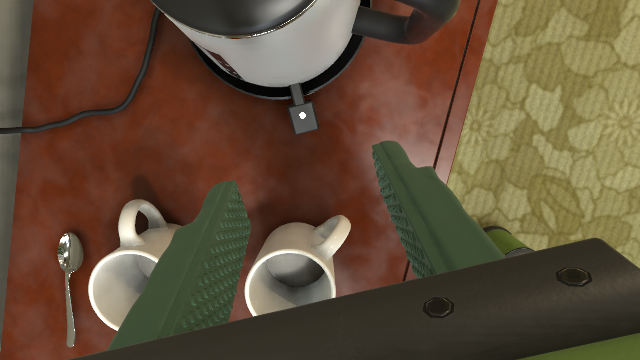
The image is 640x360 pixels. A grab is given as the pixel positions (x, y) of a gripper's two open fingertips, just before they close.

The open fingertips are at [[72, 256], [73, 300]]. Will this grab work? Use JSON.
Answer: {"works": false, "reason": "slips"}

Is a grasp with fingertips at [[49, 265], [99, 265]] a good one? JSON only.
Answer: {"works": true}

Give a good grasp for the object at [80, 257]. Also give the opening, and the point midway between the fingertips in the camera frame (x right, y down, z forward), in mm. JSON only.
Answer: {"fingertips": [[60, 280], [85, 281]], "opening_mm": 28, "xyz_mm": [-273, 112, 477]}

